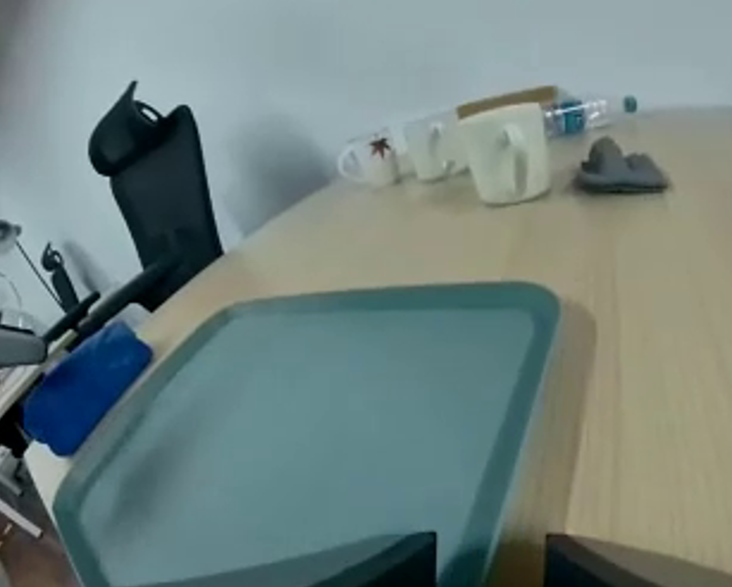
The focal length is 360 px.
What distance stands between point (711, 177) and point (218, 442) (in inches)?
17.72

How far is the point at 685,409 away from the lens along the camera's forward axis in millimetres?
92

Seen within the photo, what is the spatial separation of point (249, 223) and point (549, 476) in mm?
1447

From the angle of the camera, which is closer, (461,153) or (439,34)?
(461,153)

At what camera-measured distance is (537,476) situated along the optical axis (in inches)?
4.09

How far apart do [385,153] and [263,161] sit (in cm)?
76.5

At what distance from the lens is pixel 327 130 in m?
1.081

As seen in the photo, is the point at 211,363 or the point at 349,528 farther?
the point at 211,363

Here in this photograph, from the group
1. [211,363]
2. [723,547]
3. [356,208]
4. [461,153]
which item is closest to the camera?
[723,547]

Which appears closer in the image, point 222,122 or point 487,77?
point 487,77

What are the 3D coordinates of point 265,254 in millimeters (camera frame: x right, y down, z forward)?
(-157, -62, 598)

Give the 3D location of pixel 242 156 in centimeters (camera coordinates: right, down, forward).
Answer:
(-43.7, -46.8, 128.9)

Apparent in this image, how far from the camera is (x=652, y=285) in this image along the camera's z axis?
0.158 metres

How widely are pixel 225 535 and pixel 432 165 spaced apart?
0.516m

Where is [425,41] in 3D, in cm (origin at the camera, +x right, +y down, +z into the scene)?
(10.2, -61.4, 81.7)

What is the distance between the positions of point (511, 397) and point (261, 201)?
4.413ft

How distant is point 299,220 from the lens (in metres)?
0.711

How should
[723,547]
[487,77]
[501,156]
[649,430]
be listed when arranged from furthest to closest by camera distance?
1. [487,77]
2. [501,156]
3. [649,430]
4. [723,547]

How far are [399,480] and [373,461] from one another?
0.050ft

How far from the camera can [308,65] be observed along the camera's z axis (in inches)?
39.53

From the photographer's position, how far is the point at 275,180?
1269 millimetres

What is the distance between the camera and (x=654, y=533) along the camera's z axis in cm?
6.6

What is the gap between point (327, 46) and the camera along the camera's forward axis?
0.947 meters
